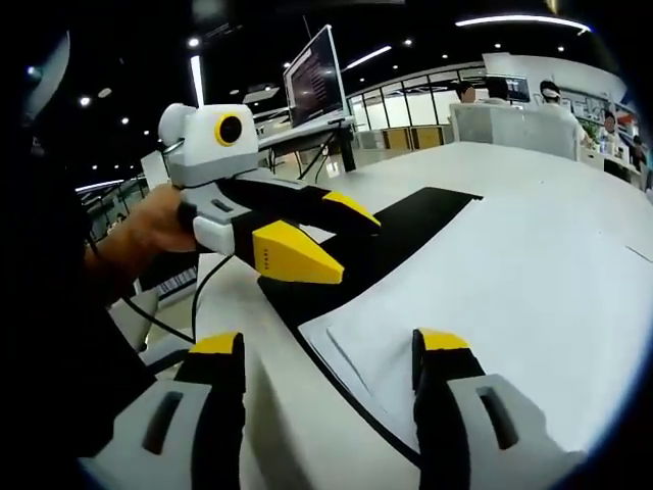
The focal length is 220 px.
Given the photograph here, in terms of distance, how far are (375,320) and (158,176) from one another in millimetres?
6141

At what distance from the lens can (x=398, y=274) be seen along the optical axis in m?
0.176

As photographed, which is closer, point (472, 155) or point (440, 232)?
point (440, 232)

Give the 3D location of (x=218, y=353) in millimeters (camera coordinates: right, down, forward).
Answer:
(-50, 52, 81)

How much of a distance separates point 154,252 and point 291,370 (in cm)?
18.1

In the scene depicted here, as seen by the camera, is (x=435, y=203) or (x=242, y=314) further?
(x=435, y=203)

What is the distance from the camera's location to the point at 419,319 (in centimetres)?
12.9

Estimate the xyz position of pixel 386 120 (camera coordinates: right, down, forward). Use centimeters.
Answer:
(163.7, -340.0, 519.6)

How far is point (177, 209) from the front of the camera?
0.140 meters

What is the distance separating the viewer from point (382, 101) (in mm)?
4875

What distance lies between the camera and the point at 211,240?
4.61 inches

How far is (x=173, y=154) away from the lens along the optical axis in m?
0.130

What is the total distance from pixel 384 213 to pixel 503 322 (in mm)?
217

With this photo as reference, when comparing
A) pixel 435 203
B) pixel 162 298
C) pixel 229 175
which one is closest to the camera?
pixel 229 175

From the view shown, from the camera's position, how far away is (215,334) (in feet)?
0.520

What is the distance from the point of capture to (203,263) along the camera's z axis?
29.5 cm

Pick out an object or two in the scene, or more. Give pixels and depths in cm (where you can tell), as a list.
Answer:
- white page (510, 296)
- monitor (314, 77): 42.3 cm
- black cable (196, 298)
- black cover (398, 240): 22.4 cm

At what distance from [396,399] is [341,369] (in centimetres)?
3.9
